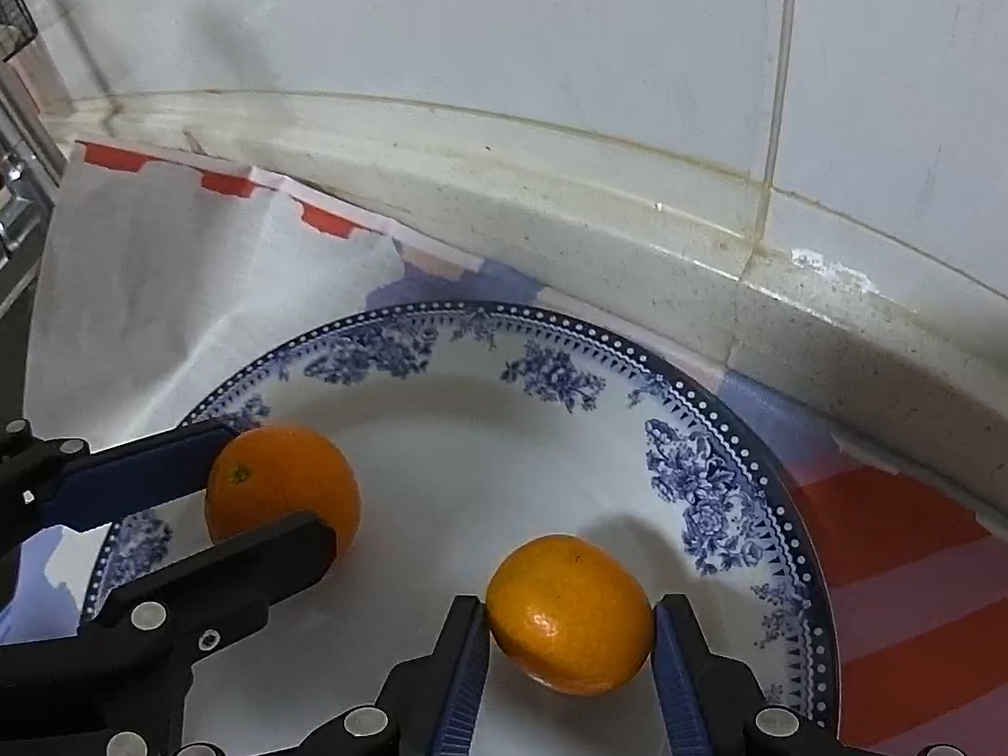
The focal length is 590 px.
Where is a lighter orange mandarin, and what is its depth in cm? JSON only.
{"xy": [569, 613], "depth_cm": 10.4}
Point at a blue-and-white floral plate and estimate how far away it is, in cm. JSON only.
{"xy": [714, 466], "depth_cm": 14.3}
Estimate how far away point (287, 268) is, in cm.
20.0
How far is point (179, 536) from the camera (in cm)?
15.5
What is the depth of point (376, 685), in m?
0.135
